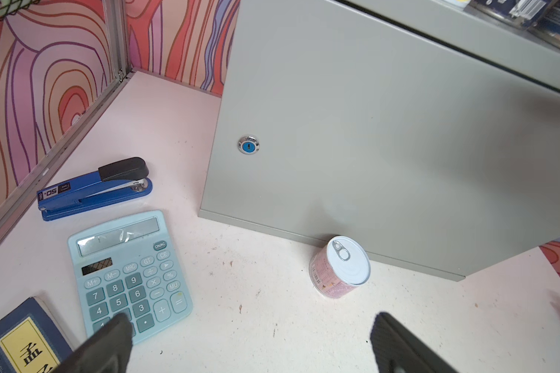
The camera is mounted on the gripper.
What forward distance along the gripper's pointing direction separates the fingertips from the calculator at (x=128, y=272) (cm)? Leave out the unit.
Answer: 18.2
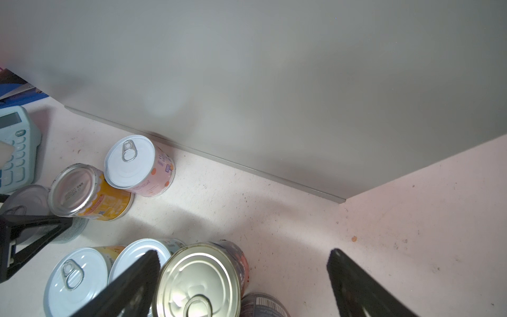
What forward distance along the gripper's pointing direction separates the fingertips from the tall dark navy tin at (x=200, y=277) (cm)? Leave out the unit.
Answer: 3.1
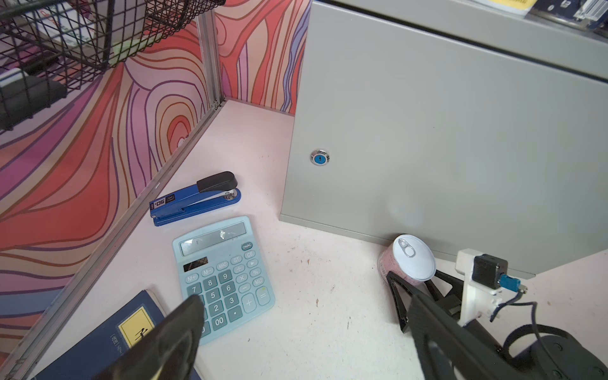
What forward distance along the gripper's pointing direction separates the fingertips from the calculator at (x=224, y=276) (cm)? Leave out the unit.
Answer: 17.1
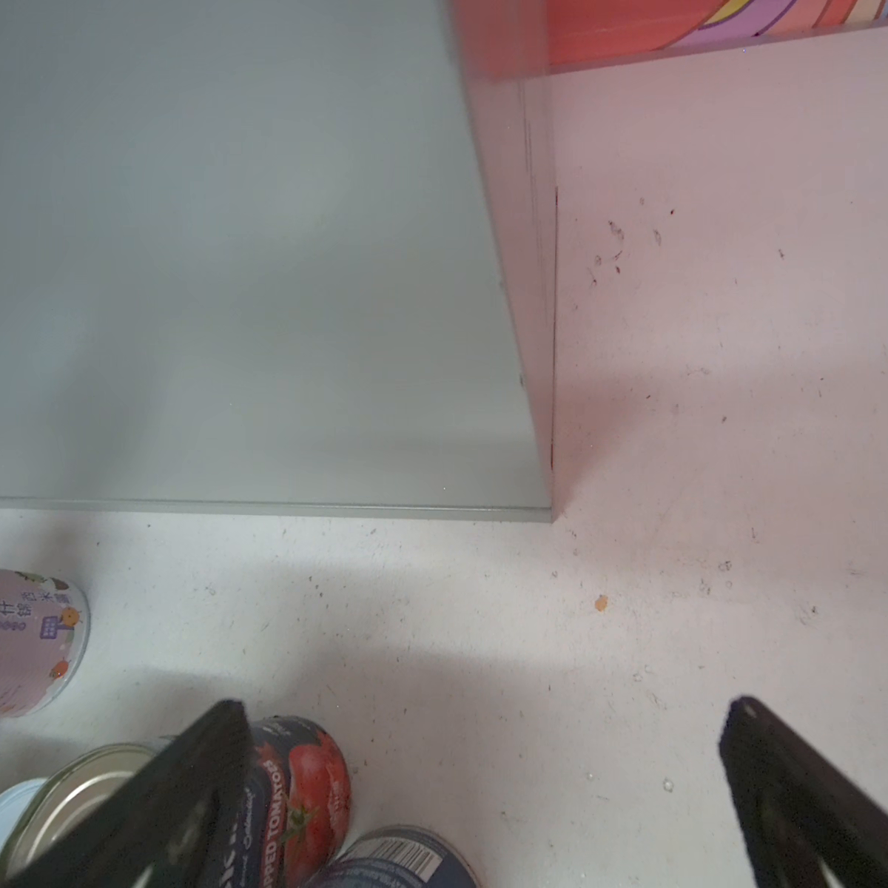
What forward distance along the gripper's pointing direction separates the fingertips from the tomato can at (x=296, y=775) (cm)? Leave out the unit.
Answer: 6.6
